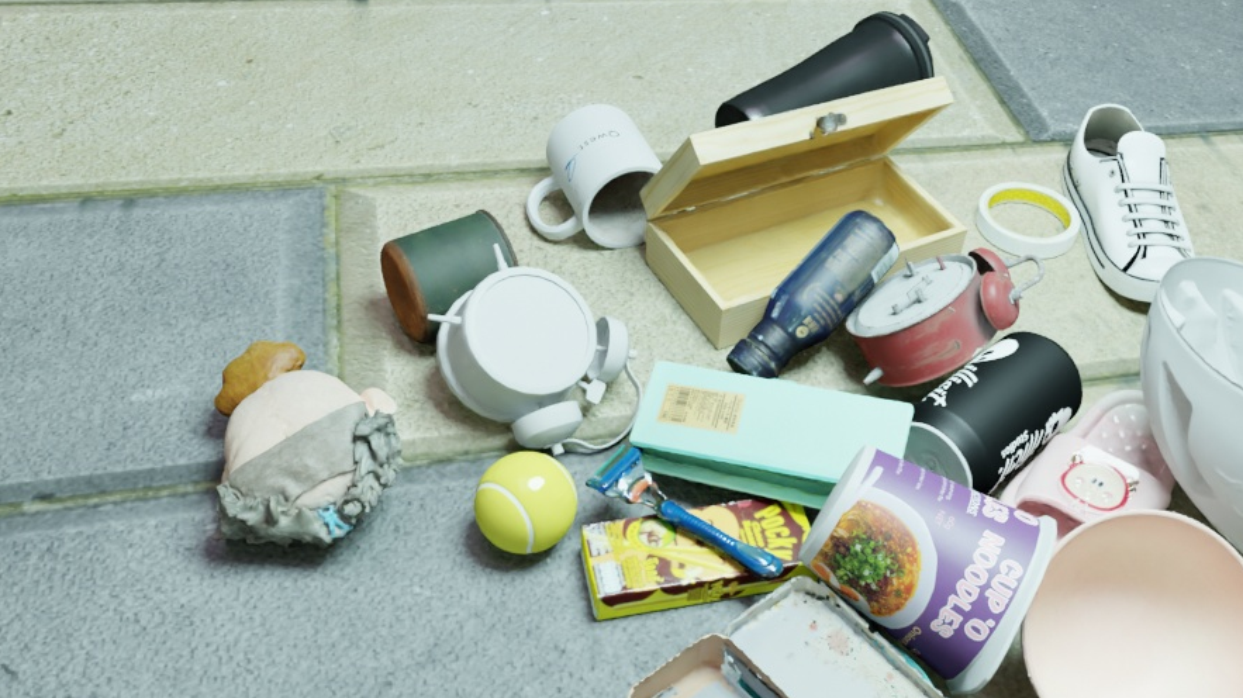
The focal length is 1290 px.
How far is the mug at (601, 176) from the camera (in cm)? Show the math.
Edge pixels: (600, 103), (600, 247)
True span ≈ 12.2 cm
Apparent span = 247 − 103 = 144 px
Distance from the camera = focal length × true span / apparent span = 1290 × 12.2 / 144 = 109.3 cm
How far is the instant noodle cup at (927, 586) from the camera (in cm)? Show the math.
Edge pixels: (818, 512), (1026, 614)
True span ≈ 14.0 cm
Apparent span = √((1026 − 818)² + (614 − 512)²) = 232 px
Distance from the camera = focal length × true span / apparent span = 1290 × 14.0 / 232 = 77.8 cm
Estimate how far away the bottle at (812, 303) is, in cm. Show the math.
Edge pixels: (883, 222), (743, 374)
True span ≈ 15.9 cm
Apparent span = √((883 − 743)² + (374 − 222)²) = 207 px
Distance from the camera = focal length × true span / apparent span = 1290 × 15.9 / 207 = 99.1 cm
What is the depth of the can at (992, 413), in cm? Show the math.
Edge pixels: (928, 468), (1064, 348)
True span ≈ 13.1 cm
Apparent span = √((1064 − 928)² + (468 − 348)²) = 181 px
Distance from the camera = focal length × true span / apparent span = 1290 × 13.1 / 181 = 93.4 cm
